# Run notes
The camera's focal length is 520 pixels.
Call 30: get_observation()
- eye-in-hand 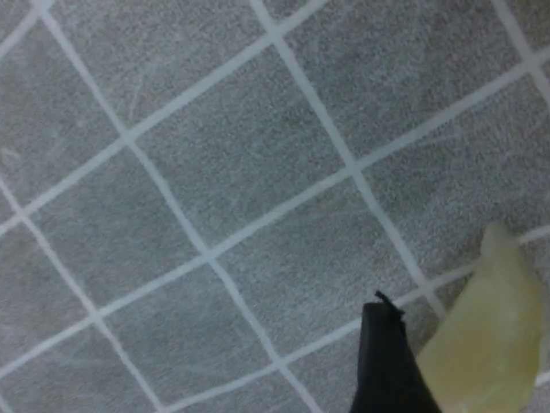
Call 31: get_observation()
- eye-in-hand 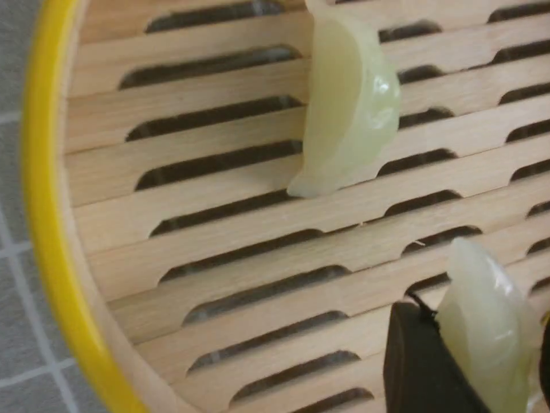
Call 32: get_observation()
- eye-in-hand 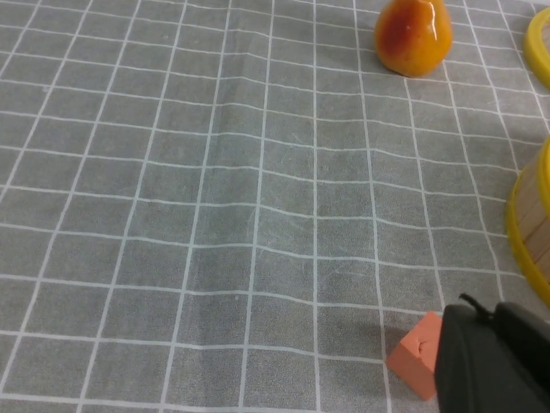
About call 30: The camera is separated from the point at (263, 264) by 14.4 centimetres.
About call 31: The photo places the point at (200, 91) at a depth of 15.5 centimetres.
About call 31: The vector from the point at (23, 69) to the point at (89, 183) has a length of 4.7 centimetres.
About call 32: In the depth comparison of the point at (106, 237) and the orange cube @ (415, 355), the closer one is the orange cube @ (415, 355).
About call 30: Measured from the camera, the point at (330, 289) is 14.1 centimetres away.
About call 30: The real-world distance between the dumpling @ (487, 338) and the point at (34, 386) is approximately 14.2 centimetres.
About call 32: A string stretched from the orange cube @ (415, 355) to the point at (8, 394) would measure 24.6 centimetres.
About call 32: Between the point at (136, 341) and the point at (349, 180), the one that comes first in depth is the point at (136, 341).
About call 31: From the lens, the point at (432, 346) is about 9.5 centimetres away.
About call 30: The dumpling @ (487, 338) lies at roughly 12.3 centimetres from the camera.
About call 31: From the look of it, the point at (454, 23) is 17.7 centimetres from the camera.
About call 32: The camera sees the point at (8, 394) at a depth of 31.2 centimetres.
